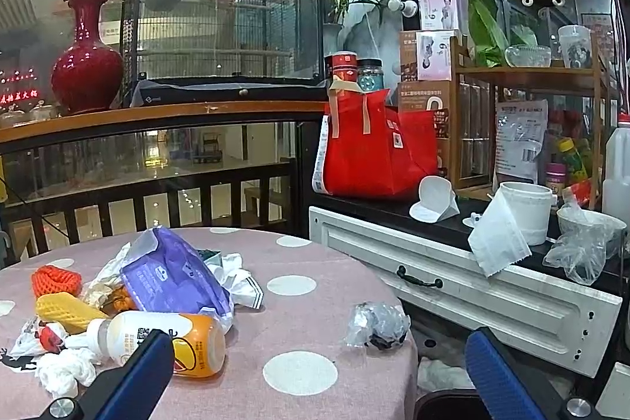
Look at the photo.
The red bag seen at x=377, y=152 less wide than 500mm?
yes
closest to cam between the red bag seen at x=377, y=152 and the bottle seen at x=624, y=149? Use a full sentence.
Of the red bag seen at x=377, y=152 and the bottle seen at x=624, y=149, the lower depth value goes to the bottle.
